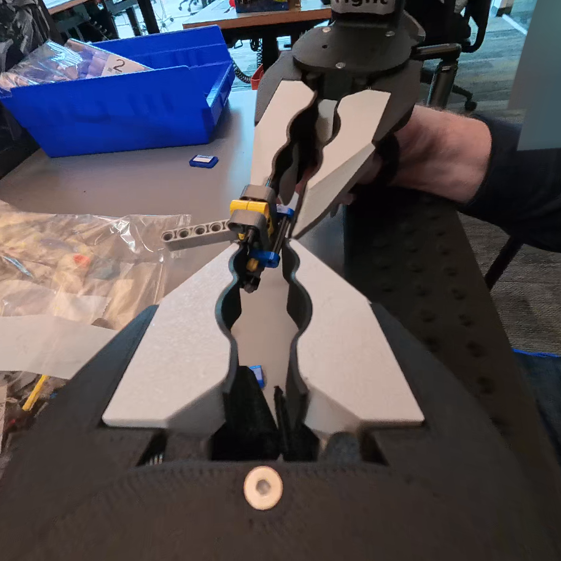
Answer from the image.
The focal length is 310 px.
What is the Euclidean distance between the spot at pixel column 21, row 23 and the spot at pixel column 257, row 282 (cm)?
64.0 centimeters
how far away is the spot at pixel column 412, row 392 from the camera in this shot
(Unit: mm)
70 millimeters
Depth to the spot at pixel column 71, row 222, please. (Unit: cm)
27.9 centimeters
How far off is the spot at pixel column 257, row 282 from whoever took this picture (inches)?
5.8 inches
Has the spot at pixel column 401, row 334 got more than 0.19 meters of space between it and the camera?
no
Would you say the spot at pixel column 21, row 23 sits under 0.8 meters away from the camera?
yes
